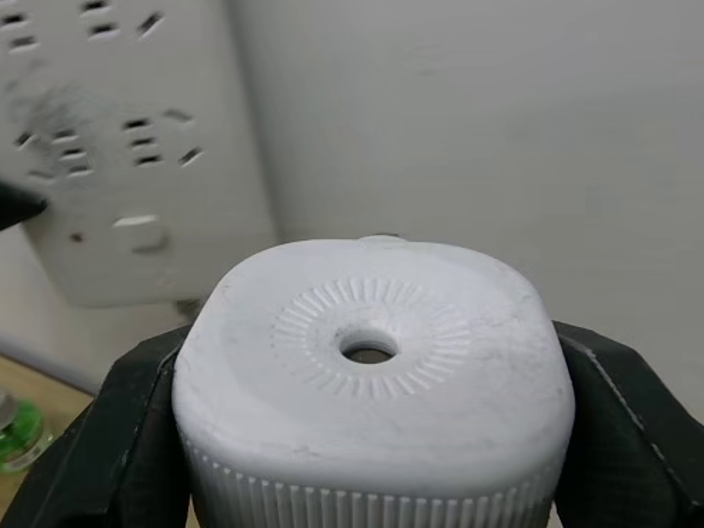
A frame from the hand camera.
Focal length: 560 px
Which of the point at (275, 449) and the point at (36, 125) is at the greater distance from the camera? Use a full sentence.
Of the two, the point at (275, 449) and the point at (36, 125), the farther is the point at (36, 125).

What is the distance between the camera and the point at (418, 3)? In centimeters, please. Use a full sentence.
From the look of it, the point at (418, 3) is 15.6 cm from the camera.

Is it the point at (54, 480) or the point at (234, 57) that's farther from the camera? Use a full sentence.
Between the point at (54, 480) and the point at (234, 57), the more distant from the lens is the point at (234, 57).

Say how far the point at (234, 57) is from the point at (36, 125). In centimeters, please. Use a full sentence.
Measured point to point, the point at (234, 57) and the point at (36, 125) are 6.7 cm apart.

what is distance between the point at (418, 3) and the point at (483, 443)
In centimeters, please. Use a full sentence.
The direct distance between the point at (418, 3) and the point at (483, 443) works out to 13.1 cm.

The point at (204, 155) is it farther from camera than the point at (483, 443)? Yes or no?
yes

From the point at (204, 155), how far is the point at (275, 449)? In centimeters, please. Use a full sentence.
The distance of the point at (204, 155) from the point at (275, 449) is about 13.7 cm.

